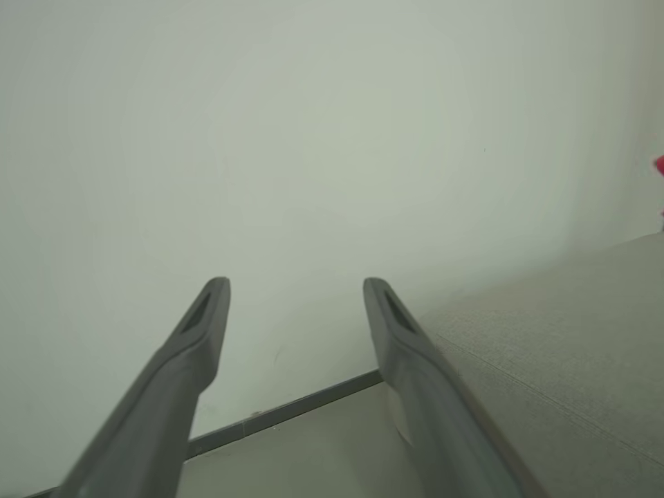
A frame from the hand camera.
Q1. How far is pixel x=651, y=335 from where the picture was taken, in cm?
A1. 48.7 centimeters

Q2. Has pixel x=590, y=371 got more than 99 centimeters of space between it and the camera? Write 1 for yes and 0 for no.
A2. 0

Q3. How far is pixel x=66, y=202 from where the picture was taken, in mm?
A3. 511 millimeters

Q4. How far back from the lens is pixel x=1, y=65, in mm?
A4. 426 millimeters

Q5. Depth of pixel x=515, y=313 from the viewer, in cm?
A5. 57.7 centimeters

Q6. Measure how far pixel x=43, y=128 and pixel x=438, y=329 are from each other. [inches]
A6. 28.1 inches

